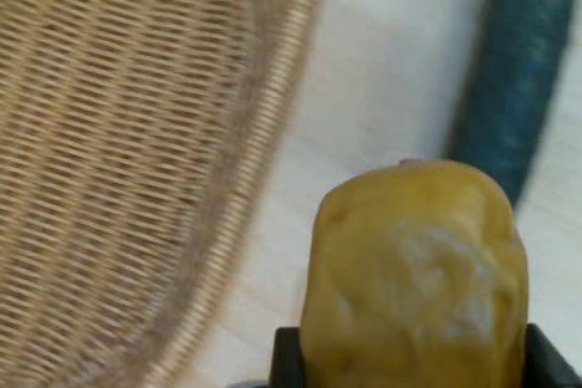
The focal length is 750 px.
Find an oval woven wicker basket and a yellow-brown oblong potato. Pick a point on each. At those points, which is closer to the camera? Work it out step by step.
Oval woven wicker basket: at (80, 93), depth ≈ 39.7 cm
Yellow-brown oblong potato: at (413, 314), depth ≈ 14.8 cm
Depths: 14.8 < 39.7
Closer to the camera: yellow-brown oblong potato
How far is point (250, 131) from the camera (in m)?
0.294
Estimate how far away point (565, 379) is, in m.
0.145
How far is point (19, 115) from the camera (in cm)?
40.5
